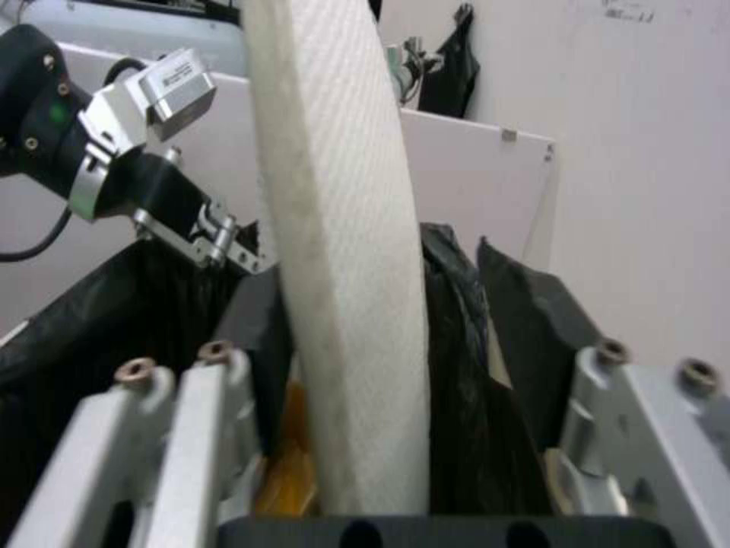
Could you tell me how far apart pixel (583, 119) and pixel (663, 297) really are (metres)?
They're about 0.350 metres apart.
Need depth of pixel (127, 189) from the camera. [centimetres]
It's 21.4 centimetres away.
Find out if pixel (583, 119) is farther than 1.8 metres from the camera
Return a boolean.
False
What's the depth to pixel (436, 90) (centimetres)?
Depth: 130.3 centimetres.
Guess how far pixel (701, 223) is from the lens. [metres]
It's about 0.667 metres away.
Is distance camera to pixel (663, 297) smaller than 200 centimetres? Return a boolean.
True
